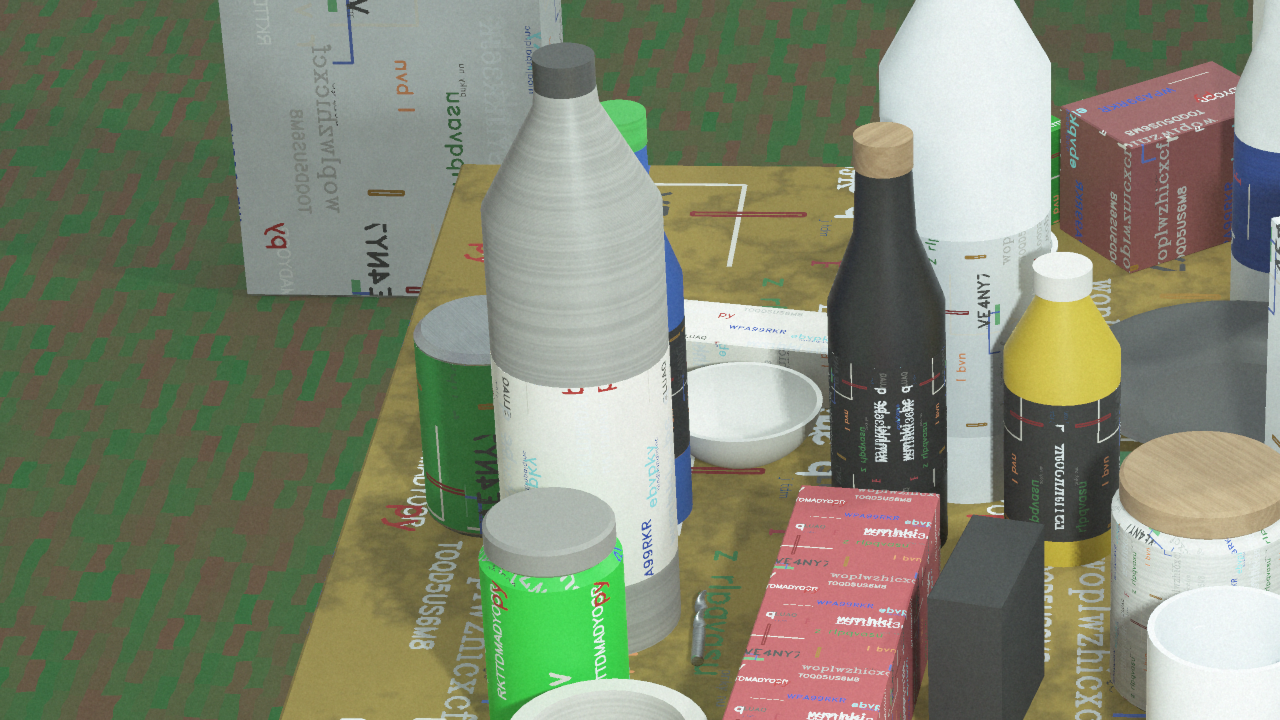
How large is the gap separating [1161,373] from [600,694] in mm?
481

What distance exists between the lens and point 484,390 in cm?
219.5

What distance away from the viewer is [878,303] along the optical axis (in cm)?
213.4

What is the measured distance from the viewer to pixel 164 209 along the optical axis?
416.3 cm

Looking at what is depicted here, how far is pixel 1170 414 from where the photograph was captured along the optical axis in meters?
2.32

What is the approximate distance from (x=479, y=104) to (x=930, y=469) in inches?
68.29

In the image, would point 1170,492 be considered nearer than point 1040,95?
Yes

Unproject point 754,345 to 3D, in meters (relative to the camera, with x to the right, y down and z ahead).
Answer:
(0.063, -0.008, 2.343)

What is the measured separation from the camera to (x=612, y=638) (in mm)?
2037

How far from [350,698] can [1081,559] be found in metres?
0.38

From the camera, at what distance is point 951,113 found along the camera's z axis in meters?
2.15

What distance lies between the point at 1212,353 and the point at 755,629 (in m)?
0.46

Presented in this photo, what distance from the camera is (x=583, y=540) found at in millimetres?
2010

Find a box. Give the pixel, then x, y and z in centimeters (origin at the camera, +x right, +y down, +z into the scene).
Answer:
(1150,167), at (29.3, -11.1, 244.9)

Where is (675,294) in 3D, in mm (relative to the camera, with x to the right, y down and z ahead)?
(18, -34, 2187)

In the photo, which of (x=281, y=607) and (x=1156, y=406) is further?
(x=281, y=607)

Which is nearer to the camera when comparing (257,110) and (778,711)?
(778,711)

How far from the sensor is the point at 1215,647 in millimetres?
1962
